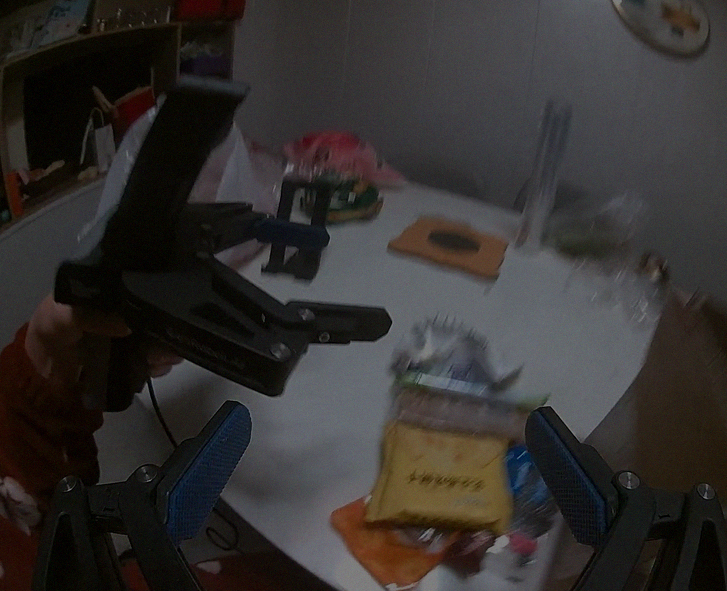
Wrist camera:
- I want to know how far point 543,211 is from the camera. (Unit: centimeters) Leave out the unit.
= 51.8
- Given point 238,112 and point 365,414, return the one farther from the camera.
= point 238,112
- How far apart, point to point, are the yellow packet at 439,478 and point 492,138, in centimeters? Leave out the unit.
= 120.4
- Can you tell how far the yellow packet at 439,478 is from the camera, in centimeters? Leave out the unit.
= 18.3
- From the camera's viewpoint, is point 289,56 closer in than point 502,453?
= No.
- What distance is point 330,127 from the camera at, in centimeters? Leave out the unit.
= 140.9
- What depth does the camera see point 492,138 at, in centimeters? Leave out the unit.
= 105.6
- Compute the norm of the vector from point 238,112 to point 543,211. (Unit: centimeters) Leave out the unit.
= 150.9
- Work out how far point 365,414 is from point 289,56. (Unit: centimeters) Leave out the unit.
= 172.8
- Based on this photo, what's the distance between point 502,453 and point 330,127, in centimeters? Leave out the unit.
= 153.4
